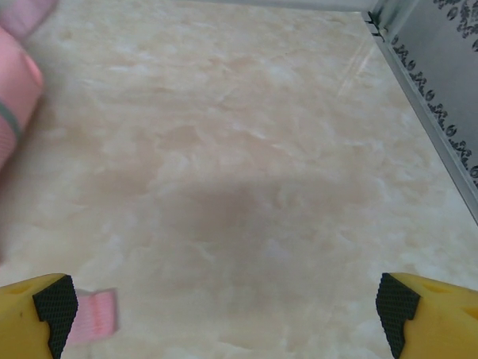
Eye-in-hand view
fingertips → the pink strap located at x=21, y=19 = 37.0 cm
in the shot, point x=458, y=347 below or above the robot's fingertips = below
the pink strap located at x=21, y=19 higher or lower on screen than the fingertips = higher
